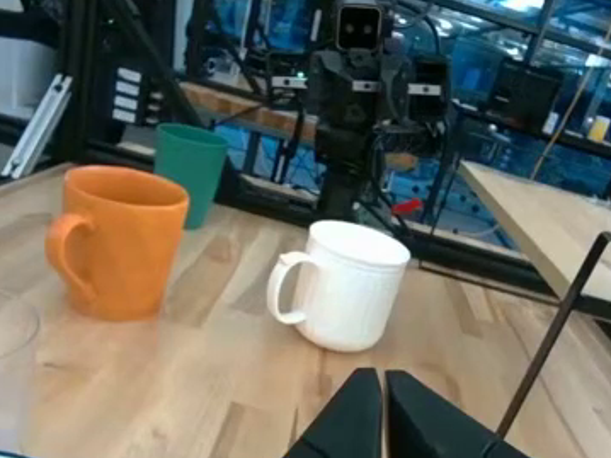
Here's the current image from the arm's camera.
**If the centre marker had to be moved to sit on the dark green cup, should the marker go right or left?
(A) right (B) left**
B

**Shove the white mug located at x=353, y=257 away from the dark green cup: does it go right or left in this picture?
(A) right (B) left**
A

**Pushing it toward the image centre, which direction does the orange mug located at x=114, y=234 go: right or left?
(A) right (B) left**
A

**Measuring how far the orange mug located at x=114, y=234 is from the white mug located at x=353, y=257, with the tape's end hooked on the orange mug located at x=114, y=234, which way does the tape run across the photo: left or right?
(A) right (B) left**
A

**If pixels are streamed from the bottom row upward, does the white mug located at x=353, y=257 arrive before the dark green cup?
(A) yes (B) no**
A

